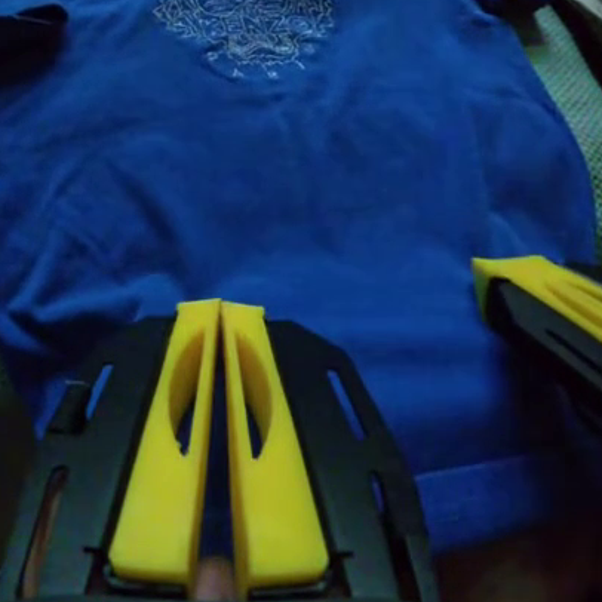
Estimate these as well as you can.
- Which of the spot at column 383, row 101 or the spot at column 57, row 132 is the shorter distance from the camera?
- The spot at column 57, row 132.
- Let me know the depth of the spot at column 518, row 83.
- Approx. 304 mm.
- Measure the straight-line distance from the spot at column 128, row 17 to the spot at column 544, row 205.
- Approx. 335 mm.
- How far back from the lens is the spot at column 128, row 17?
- Approx. 259 mm.
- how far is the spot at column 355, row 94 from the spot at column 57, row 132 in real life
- Approx. 201 mm.
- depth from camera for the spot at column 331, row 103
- Approx. 266 mm.
